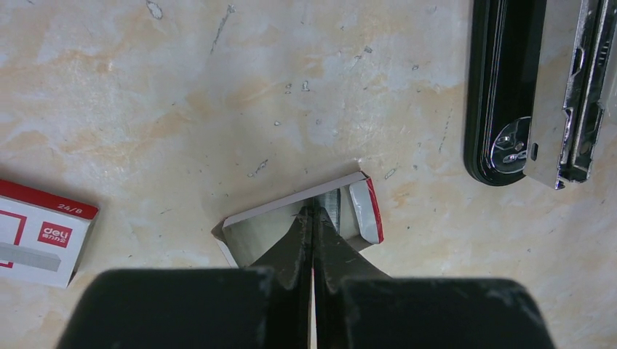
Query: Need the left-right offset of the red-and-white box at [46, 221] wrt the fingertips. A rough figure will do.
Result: left by 0.10 meters
